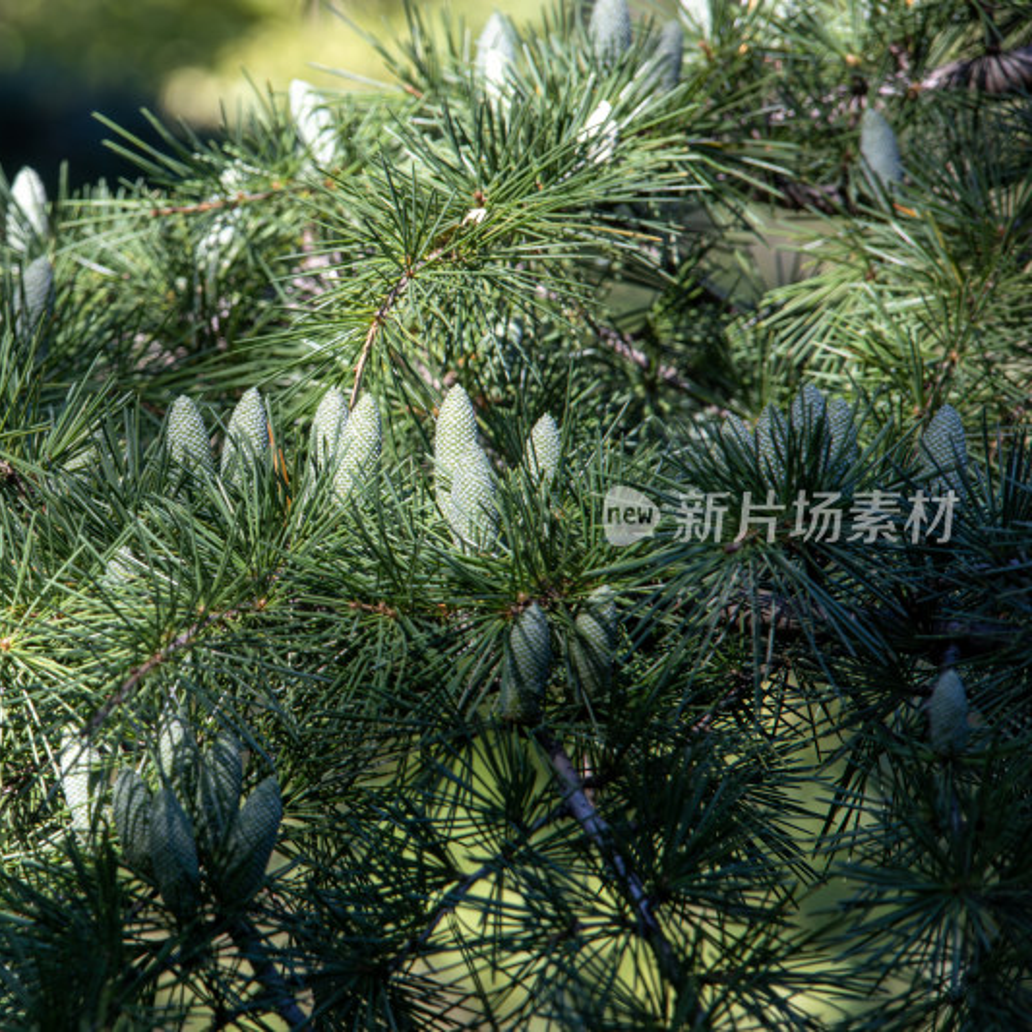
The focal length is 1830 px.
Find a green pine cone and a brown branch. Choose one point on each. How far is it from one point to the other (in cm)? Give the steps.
Green pine cone: pixel (173, 854), depth ≈ 70.7 cm
Brown branch: pixel (618, 866), depth ≈ 75.6 cm
Difference across the image ≈ 18.3 cm
Depth difference = 75.6 - 70.7 = 4.9 cm
Distance = √(difference across the image² + depth difference²) = √(18.3² + 4.9²) = 18.9 cm
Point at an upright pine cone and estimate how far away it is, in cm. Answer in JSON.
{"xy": [250, 845], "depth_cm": 71.7}
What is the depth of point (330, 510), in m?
0.809
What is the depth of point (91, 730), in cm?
74.4
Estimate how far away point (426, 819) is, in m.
0.782
